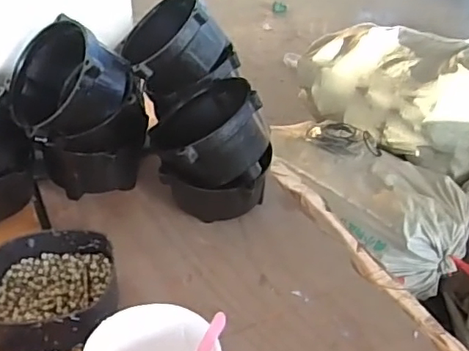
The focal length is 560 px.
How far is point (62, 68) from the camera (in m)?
0.593
